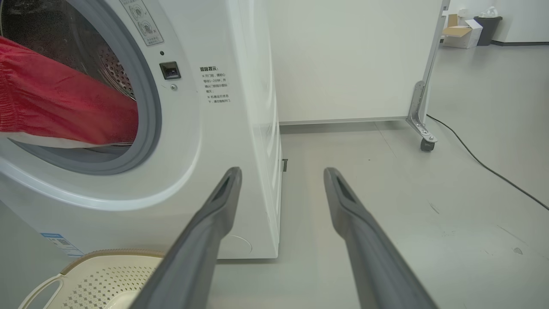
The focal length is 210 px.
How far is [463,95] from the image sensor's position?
1.162m

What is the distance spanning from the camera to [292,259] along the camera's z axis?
0.506m

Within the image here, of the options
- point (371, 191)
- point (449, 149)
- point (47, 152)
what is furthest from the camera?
point (449, 149)

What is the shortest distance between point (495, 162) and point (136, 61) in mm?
1066

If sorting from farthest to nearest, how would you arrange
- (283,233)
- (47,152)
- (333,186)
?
1. (283,233)
2. (47,152)
3. (333,186)

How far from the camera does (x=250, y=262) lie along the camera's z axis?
507 mm

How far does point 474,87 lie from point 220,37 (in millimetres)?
1669

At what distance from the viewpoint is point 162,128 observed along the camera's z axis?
309 mm

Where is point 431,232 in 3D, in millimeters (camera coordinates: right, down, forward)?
(411, 208, 535)

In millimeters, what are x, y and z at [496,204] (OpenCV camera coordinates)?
(648, 149, 578)

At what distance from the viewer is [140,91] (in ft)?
0.888

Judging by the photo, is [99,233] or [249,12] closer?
[249,12]

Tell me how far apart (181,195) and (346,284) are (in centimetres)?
39.2

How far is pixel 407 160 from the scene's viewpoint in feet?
2.548

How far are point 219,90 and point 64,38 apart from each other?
55.4 cm

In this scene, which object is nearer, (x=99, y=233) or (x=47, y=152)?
(x=47, y=152)

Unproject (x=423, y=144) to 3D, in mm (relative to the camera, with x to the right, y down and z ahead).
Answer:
(580, -31, 802)

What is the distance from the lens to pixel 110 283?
439 millimetres

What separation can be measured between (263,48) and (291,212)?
0.443 m

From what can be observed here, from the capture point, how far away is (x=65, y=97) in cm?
27.6

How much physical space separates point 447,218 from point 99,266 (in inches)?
33.46

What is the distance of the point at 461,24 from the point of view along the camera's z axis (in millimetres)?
2068

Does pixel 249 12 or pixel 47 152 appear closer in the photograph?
pixel 249 12
